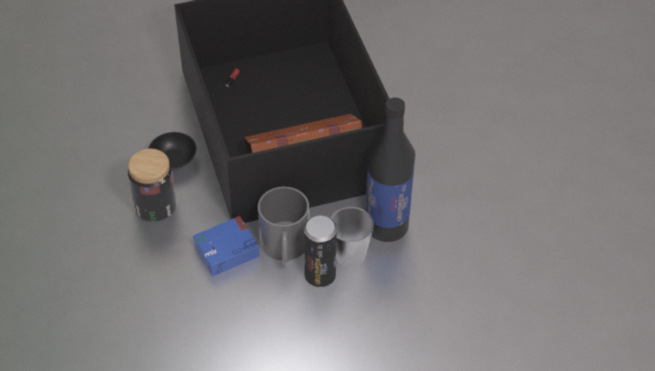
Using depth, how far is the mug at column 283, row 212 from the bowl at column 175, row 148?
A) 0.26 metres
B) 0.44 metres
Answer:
A) 0.26 metres
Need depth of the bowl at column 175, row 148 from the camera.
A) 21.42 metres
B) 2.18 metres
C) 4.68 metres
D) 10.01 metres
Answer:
B) 2.18 metres
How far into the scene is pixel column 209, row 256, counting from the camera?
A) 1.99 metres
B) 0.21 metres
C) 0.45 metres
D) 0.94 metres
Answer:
A) 1.99 metres
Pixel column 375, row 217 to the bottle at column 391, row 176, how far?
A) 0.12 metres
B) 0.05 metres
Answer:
A) 0.12 metres
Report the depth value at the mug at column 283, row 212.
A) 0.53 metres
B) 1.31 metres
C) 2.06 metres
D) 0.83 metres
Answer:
C) 2.06 metres
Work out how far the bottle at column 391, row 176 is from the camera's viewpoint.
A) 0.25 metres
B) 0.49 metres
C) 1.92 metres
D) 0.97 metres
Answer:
C) 1.92 metres
